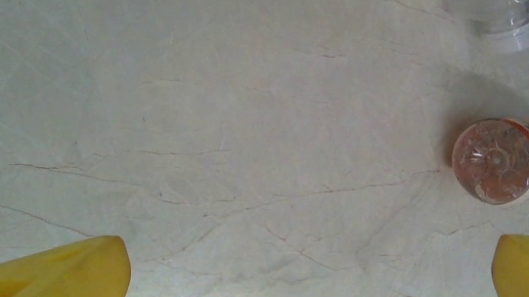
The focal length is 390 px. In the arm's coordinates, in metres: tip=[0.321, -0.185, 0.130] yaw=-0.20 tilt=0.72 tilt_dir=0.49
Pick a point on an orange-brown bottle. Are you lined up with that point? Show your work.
Orange-brown bottle: pixel (506, 159)
Where the gripper would land if lowered straight down: (181, 181)
Gap right in the picture ≈ 0.190 m
Gap up in the picture ≈ 0.001 m
Picture right, in the arm's axes = (cos(yaw), sin(yaw)) = (cos(-0.20), sin(-0.20)) = (0.980, -0.199)
Picture up, in the arm's axes = (-sin(yaw), cos(yaw)) = (0.199, 0.980)
Move = gap right · picture right + gap up · picture up = 0.190 · (0.980, -0.199) + 0.001 · (0.199, 0.980) = (0.186, -0.037) m
Target = tip + move = (0.321, -0.185) + (0.186, -0.037) = (0.507, -0.222) m
Distance to move = √(0.186² + (-0.037)²) = 0.190 m
Lined up (within 0.02 m)? 0.190 ≥ 0.02, so no
